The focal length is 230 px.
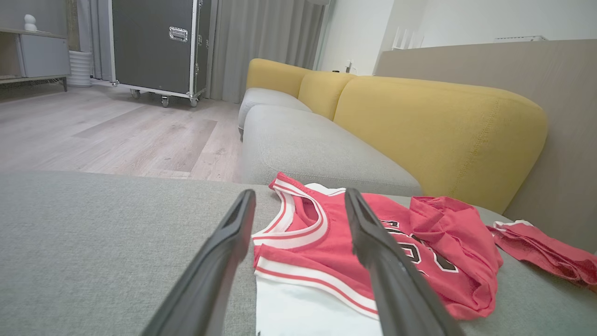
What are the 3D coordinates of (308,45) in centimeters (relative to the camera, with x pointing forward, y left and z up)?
(332.4, -14.9, 197.0)

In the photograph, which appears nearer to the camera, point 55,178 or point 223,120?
point 55,178

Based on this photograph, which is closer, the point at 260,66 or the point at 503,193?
the point at 503,193

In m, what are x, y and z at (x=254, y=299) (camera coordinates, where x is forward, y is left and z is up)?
(0.201, 0.039, -0.107)

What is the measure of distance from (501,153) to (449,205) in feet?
1.689

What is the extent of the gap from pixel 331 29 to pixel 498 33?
2.087m

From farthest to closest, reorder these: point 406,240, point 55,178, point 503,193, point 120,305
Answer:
point 503,193 → point 55,178 → point 406,240 → point 120,305

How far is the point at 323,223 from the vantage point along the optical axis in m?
0.291

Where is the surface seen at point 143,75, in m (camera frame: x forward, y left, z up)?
(2.119, 1.477, 0.991)

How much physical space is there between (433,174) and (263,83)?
92.03 inches

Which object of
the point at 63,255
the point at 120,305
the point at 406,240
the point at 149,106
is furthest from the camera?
the point at 149,106

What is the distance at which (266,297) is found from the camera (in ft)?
0.665

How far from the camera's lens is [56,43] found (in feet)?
5.969

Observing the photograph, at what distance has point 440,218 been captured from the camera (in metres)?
0.298

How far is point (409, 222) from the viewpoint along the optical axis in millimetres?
336

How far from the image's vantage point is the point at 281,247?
25.0cm

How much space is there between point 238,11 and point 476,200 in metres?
3.478

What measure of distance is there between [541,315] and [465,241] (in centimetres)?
11.7

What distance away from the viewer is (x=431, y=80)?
1.243 metres

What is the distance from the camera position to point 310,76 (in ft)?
7.662

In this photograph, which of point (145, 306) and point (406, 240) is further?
point (406, 240)

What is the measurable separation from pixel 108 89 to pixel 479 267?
3.381 metres

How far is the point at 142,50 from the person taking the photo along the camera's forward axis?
2034 mm
